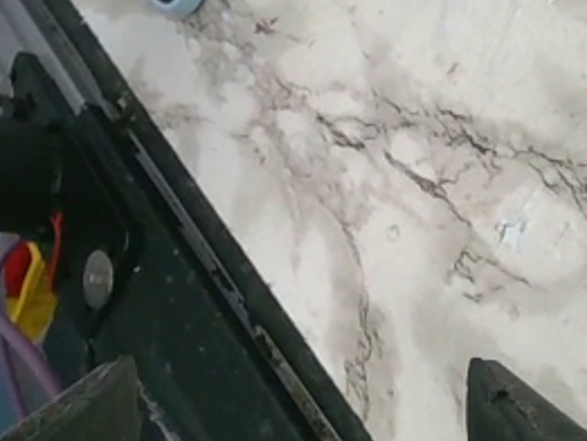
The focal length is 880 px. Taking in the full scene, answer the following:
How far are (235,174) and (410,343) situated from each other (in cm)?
12.3

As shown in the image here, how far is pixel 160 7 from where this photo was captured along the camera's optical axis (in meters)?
0.42

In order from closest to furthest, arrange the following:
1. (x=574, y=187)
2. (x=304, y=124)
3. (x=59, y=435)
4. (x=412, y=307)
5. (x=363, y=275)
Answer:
(x=59, y=435), (x=574, y=187), (x=412, y=307), (x=363, y=275), (x=304, y=124)

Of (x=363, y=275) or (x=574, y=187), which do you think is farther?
(x=363, y=275)

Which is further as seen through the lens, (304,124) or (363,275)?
(304,124)

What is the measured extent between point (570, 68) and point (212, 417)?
0.21 metres

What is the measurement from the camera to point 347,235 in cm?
31.4

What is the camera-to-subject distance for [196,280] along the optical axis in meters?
0.39

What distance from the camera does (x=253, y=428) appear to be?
0.35 m

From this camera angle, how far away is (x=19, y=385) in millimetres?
520

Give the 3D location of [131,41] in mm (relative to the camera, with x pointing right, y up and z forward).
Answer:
(-81, 90, 456)

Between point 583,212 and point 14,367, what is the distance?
390 mm

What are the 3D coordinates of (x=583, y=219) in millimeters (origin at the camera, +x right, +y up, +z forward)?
(80, 0, 239)

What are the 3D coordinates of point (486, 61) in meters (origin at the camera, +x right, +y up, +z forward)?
(0.060, 0.049, 0.271)

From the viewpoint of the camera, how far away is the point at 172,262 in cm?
40.9

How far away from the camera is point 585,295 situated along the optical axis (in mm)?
235

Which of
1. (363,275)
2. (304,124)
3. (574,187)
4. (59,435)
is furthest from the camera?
(304,124)

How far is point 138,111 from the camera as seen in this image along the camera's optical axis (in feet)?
1.47

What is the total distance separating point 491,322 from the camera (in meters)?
0.26

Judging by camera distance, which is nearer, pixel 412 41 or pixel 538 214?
pixel 538 214

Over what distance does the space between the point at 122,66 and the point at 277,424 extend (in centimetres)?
21.7

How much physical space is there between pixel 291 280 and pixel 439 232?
7.6 cm

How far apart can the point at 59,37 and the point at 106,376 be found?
1.419ft
